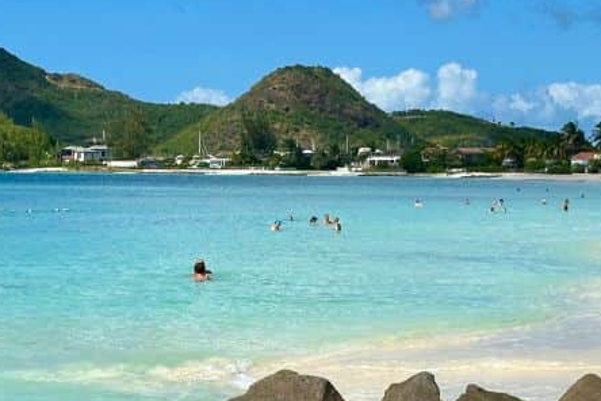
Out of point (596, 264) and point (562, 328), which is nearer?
point (562, 328)

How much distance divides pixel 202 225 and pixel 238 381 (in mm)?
48118

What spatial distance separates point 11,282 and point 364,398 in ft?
64.5

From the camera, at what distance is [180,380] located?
18.0 metres

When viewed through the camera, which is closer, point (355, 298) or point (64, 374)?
point (64, 374)

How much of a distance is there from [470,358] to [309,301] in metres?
9.33

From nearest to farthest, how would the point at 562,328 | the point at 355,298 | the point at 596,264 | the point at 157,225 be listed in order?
the point at 562,328 < the point at 355,298 < the point at 596,264 < the point at 157,225

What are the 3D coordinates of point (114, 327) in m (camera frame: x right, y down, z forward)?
(-3.77, 2.57, 24.20)

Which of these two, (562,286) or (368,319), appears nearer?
(368,319)

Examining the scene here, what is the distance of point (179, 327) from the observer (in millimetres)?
24167

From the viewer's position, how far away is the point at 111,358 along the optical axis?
20183 mm

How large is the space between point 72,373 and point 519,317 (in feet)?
35.4

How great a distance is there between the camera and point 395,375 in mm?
17984

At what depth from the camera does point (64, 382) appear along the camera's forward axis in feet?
58.3

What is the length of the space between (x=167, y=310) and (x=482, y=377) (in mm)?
10808

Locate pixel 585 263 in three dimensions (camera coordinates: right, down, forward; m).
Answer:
(9.19, 2.05, 39.97)

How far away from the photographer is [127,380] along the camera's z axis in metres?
18.1

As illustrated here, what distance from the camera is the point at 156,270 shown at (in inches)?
1479

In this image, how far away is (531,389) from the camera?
16.5m

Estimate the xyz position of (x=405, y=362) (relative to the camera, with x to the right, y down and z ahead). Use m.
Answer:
(1.66, 2.59, 19.46)

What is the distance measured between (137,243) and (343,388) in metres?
35.2

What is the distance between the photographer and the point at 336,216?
257ft

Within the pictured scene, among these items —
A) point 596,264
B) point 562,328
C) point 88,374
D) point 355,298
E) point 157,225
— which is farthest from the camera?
point 157,225
